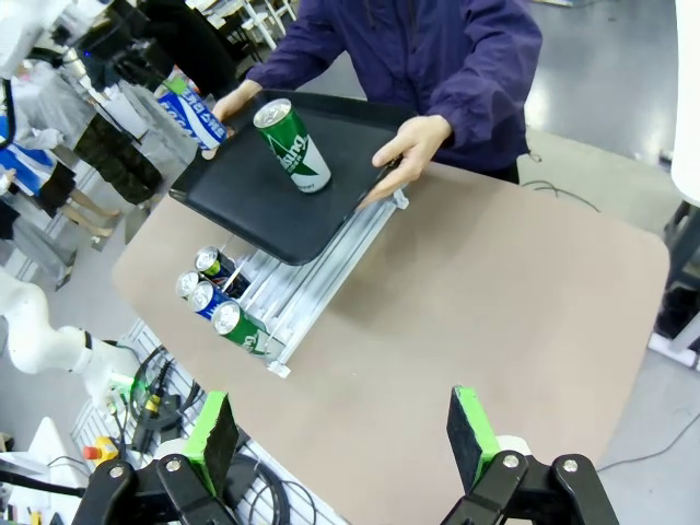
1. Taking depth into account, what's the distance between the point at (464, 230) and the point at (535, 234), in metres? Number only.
0.119
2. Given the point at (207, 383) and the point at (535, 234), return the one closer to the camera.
point at (535, 234)
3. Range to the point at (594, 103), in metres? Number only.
1.756
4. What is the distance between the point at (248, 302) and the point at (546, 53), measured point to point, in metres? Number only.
2.457
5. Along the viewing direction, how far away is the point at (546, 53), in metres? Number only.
2.073
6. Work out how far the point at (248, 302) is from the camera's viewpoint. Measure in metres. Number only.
0.729
